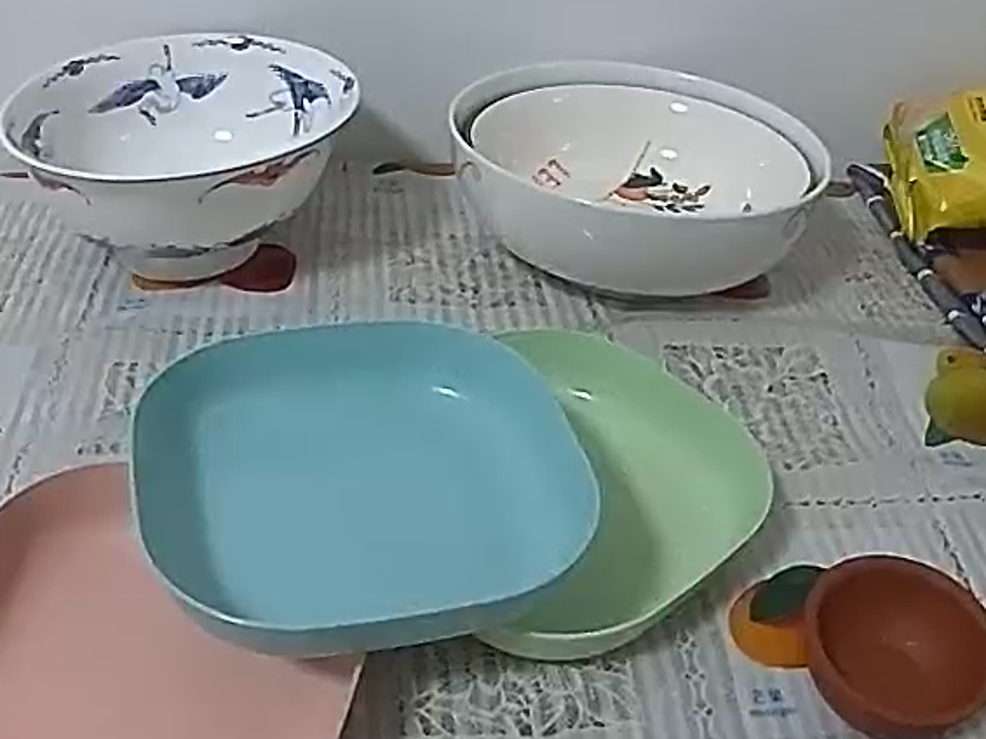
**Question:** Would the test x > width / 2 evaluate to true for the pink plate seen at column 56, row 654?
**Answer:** no

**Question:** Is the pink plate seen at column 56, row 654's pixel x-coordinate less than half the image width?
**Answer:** yes

